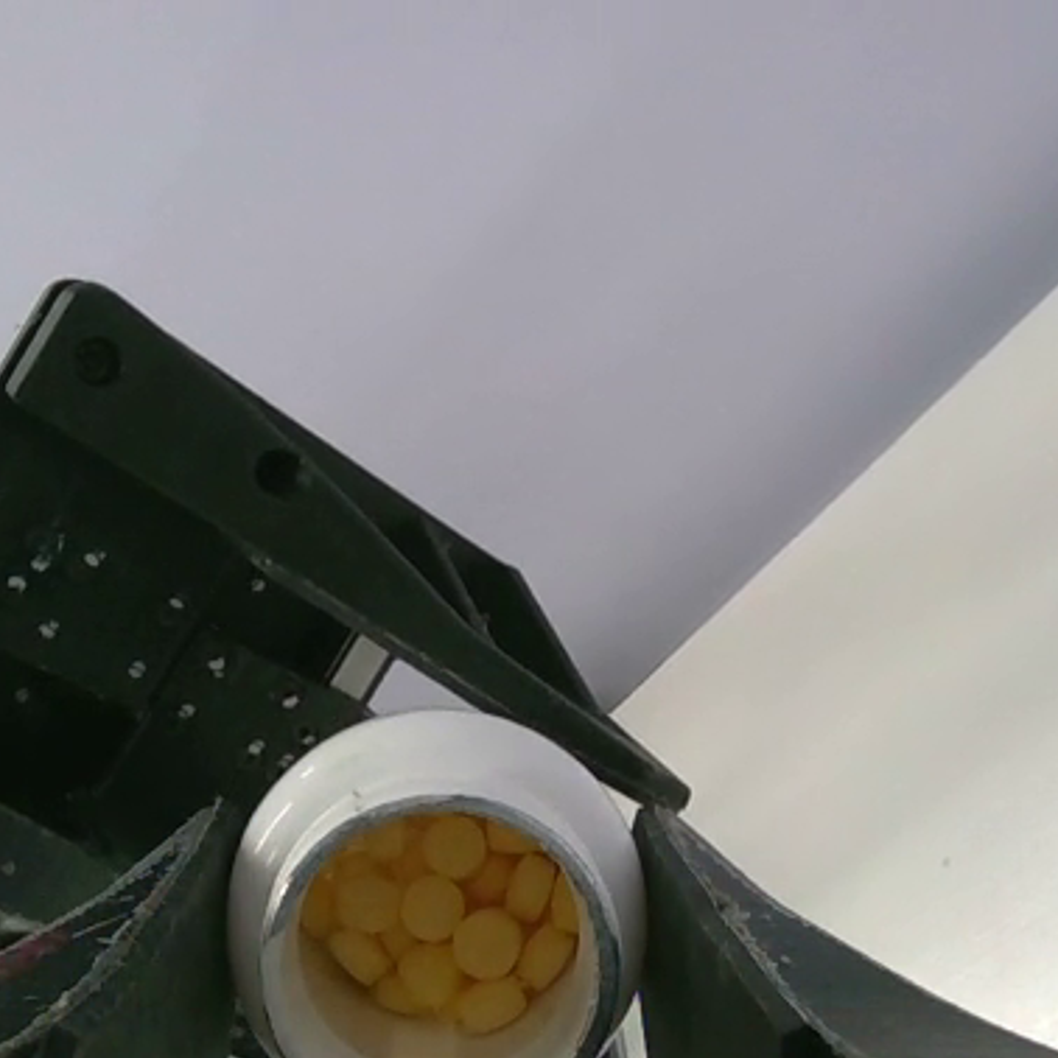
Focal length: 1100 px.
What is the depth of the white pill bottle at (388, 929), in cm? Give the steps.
Physical size ≈ 4.7 cm
Opposite edges: (230, 929), (642, 929)
Size in the image = 642 - 230 = 412 px
Distance = focal length × physical size / size in the image = 1100 × 4.7 / 412 = 12.5 cm
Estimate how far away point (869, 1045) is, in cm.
7.3
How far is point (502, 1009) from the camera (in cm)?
13.3
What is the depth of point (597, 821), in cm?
12.8
